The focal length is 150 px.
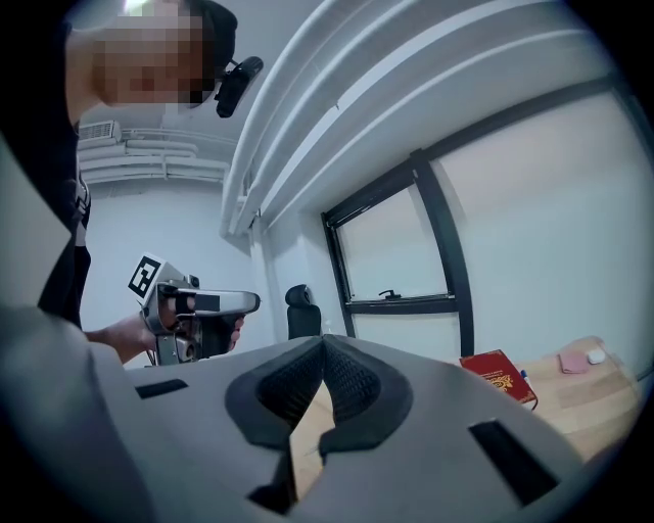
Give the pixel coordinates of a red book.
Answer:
(498, 373)

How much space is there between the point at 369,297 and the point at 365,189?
85.2 cm

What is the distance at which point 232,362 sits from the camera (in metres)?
0.063

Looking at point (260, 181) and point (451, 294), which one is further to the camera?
point (260, 181)

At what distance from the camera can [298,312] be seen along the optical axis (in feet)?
4.176

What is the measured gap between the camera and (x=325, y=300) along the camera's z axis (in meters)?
1.259

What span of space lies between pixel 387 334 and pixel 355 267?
2.003 ft

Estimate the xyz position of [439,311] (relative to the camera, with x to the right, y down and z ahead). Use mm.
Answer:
(681, 306, 767)

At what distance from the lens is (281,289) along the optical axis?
169.9cm

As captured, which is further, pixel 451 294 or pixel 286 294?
pixel 286 294

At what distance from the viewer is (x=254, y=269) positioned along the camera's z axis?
5.473 ft

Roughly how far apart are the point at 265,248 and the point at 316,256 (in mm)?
858

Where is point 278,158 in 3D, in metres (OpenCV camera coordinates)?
(-0.300, -0.651, 0.869)

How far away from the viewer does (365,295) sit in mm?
1245

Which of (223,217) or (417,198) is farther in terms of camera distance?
(223,217)

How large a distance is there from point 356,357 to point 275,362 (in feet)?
0.139

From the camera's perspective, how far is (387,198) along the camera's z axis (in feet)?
3.292

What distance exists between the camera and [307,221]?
52.29 inches
